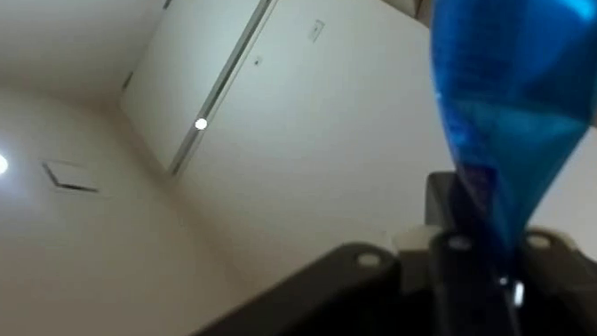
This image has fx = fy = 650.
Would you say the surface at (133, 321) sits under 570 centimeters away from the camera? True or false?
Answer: True.
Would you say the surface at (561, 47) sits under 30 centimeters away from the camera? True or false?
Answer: True.
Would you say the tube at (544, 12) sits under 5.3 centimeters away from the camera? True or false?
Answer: False.
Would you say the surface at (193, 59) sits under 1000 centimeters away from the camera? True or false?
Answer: True.
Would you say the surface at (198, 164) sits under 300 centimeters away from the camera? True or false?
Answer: False.
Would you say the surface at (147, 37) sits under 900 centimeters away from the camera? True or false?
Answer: True.
